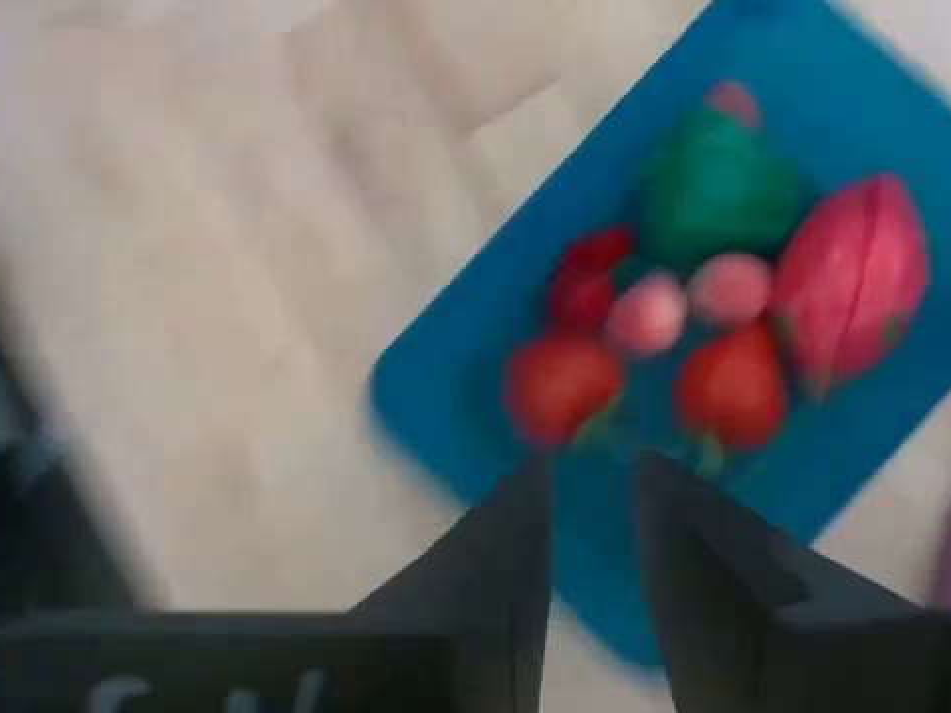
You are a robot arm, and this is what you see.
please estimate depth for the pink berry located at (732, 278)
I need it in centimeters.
22.3 cm

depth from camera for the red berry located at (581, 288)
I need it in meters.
0.228 m

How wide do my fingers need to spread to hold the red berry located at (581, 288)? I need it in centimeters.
2.3 cm

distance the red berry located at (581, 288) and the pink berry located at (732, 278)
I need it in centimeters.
5.2 cm

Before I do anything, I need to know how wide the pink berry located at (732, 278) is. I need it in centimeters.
2.7 cm

